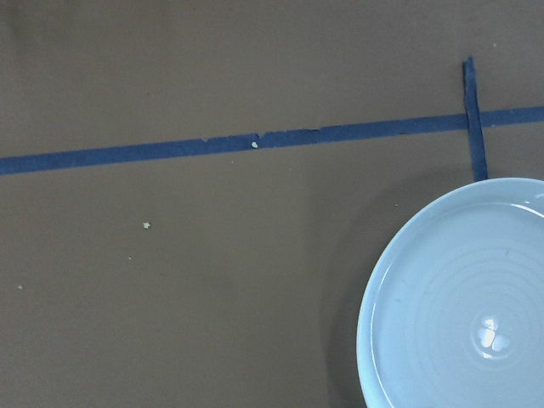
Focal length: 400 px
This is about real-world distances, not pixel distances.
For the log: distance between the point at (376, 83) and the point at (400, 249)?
It's about 10.1 cm.
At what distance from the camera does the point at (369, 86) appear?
The depth is 24.0 cm.
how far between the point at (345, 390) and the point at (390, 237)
Roughly 9.5 cm.
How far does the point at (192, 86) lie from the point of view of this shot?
Somewhere near 23.1 cm.
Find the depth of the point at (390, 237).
Maybe 23.9 cm.
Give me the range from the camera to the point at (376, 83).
The depth is 24.0 cm.
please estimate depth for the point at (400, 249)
I'd estimate 22.9 cm.
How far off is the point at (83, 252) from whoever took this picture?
Approximately 22.3 cm.
